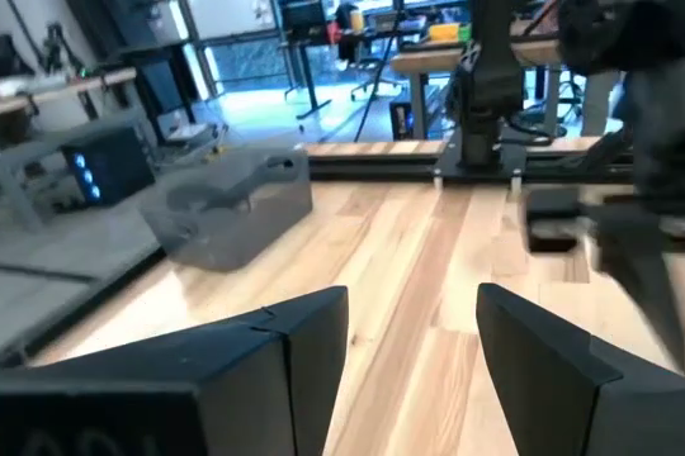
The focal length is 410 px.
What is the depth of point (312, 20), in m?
4.221
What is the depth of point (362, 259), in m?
0.466
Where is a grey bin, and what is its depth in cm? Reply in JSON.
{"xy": [223, 191], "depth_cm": 62.3}
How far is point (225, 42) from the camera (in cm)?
477.7
